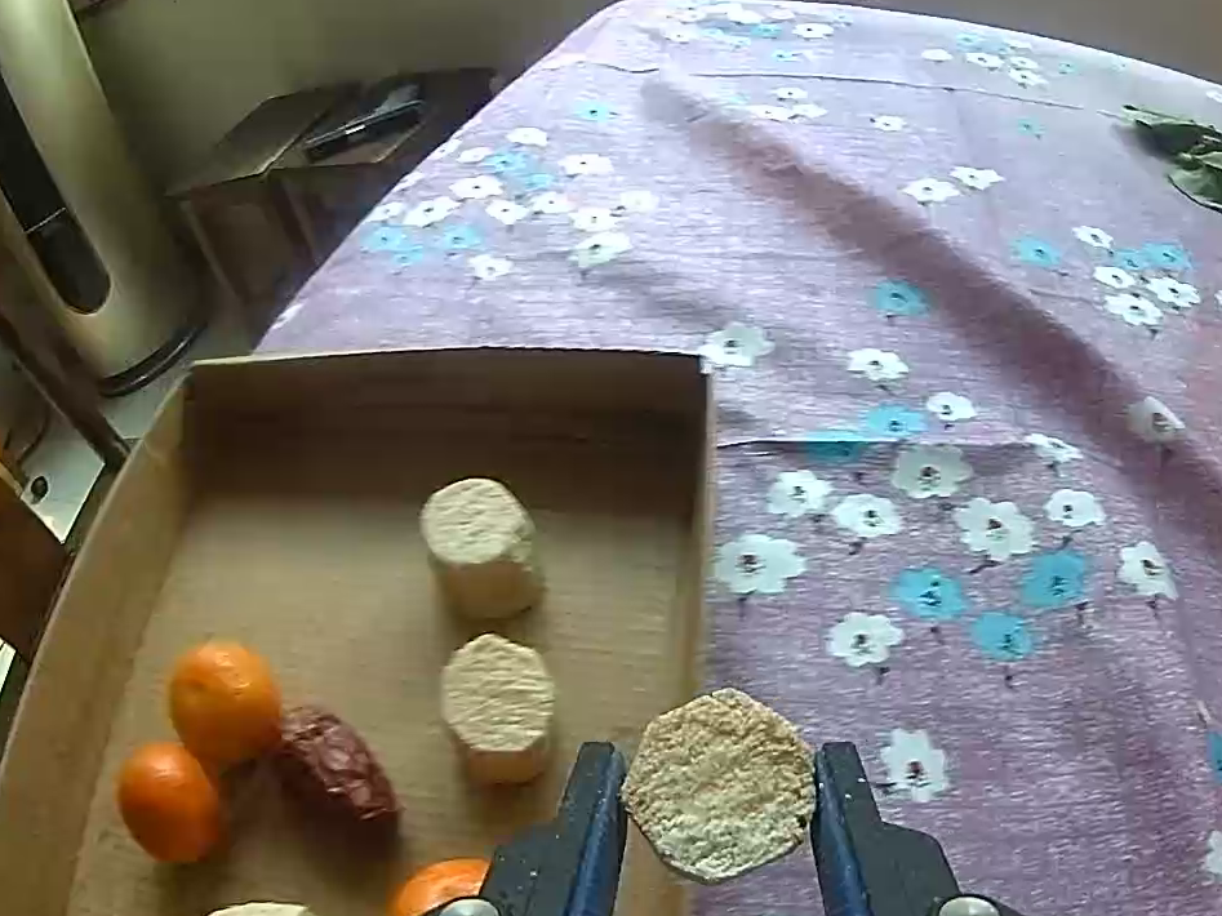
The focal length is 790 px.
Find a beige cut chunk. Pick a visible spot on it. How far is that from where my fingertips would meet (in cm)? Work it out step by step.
Where the fingertips would meet: pixel (718, 765), depth ≈ 13.1 cm
Beige cut chunk: pixel (718, 792), depth ≈ 11.3 cm
Ahead = object depth − fingertip depth = 11.3 − 13.1 = -1.8 cm
Right of the fingertips ≈ 0.0 cm
Down from the fingertips ≈ 0.0 cm
Straight-line distance = √(ahead² + right² + down²) = √((-1.8)² + 0.0² + 0.0²) = 1.8 cm
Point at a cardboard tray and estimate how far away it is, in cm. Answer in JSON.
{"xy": [258, 519], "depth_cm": 25.4}
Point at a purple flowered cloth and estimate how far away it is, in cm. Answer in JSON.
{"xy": [1076, 461], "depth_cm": 26.0}
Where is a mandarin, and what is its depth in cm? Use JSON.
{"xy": [222, 688], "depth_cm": 18.7}
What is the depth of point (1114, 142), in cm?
40.7
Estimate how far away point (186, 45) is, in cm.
112.1
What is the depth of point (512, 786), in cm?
20.7
